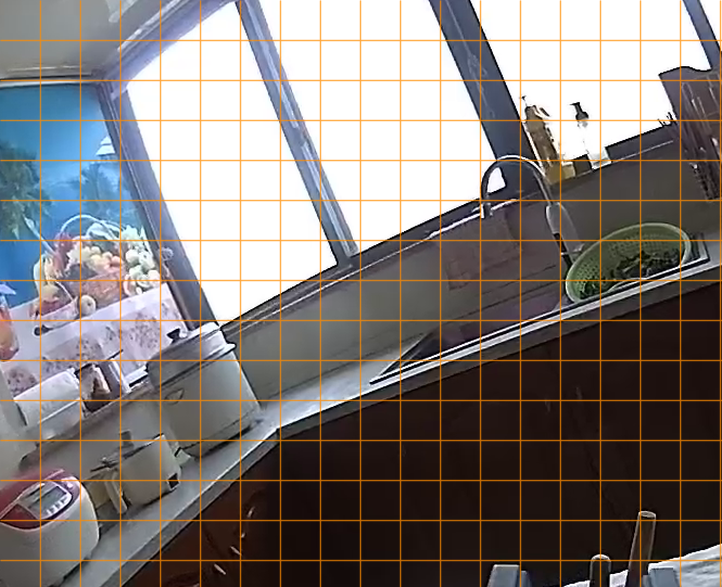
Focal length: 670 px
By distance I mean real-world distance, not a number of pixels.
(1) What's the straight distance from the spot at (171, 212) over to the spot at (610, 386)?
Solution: approximately 1.91 m
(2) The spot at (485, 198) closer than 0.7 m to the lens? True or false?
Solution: false
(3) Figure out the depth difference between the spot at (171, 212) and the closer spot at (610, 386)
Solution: approximately 1.35 m
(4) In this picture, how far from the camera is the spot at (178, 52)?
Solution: approximately 2.44 m
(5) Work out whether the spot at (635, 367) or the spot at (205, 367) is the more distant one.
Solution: the spot at (205, 367)
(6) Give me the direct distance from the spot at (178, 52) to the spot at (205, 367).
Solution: approximately 1.35 m
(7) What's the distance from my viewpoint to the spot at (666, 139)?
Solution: approximately 1.72 m
